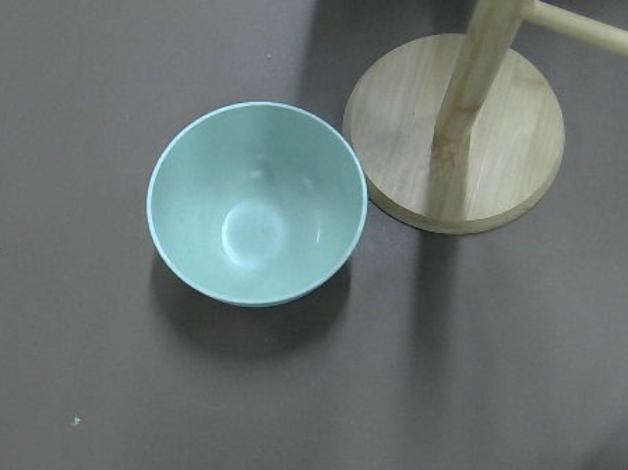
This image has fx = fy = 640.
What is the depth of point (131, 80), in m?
0.48
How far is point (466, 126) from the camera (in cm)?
41.8
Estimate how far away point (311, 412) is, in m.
0.41
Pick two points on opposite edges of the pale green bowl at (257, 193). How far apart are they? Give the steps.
Real span ≈ 13.2 cm
Opposite edges: (147, 203), (366, 203)
Span in pixels = 366 − 147 = 219 px
